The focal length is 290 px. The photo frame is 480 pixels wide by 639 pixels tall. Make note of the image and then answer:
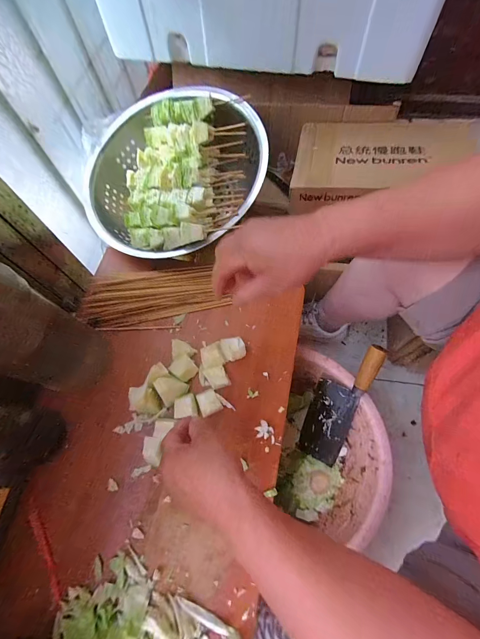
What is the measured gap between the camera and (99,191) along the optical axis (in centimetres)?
57.7

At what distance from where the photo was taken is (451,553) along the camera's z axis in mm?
291

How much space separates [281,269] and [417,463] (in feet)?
2.04

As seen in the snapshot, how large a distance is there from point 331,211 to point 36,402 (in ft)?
1.50

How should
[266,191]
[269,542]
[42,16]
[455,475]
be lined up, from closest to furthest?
[269,542] → [455,475] → [42,16] → [266,191]

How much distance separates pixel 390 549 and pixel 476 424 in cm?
46.2

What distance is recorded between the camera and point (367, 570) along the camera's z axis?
21.8 centimetres

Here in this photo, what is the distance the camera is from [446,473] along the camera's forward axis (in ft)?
0.90

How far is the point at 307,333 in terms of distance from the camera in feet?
2.53

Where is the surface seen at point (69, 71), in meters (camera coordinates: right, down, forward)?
(-0.311, -0.453, 0.529)

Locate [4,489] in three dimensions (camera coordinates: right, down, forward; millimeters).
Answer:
(-304, 220, 374)

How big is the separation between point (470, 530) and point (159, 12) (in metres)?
0.82

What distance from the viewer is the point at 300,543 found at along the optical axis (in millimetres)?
220

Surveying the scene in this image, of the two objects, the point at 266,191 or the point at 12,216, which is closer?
the point at 12,216

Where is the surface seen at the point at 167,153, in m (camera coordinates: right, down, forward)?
(-0.142, -0.324, 0.566)

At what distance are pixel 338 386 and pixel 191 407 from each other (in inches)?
11.56

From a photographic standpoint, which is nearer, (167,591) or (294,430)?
(167,591)

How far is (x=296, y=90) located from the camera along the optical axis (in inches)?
22.10

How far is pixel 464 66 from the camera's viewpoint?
93.2 cm

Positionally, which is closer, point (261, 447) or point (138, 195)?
point (261, 447)

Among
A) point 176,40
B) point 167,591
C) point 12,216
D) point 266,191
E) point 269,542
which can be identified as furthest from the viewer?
point 266,191

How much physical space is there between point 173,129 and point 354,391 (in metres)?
0.60

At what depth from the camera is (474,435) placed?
0.787 ft
